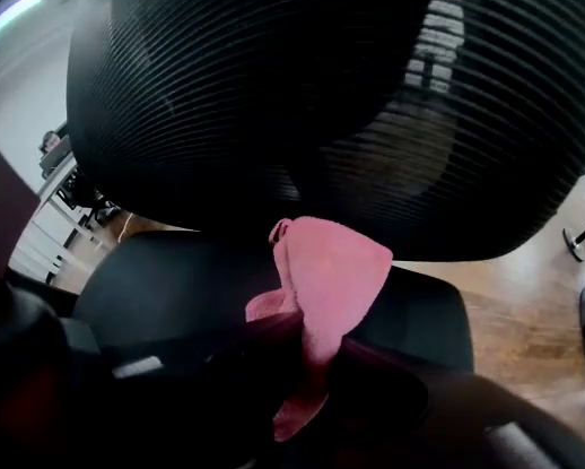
What is the depth value of the pink cloth near 328,269?
112 millimetres
Using depth, how far is the pink cloth near 328,269 from the point at 369,291?
33 millimetres
I want to know how far the point at 245,292 is from the point at 331,251.
76 millimetres
Estimate the true distance between the point at 306,240 and the point at 328,269.
26 millimetres
What is the distance between the point at 359,342 and the point at 232,280, measured point to point?
109 millimetres
For the point at 359,342 and the point at 331,251, whose distance to the camera is larger?
the point at 331,251
I want to know how far the point at 328,269 is from the camera.
112 millimetres
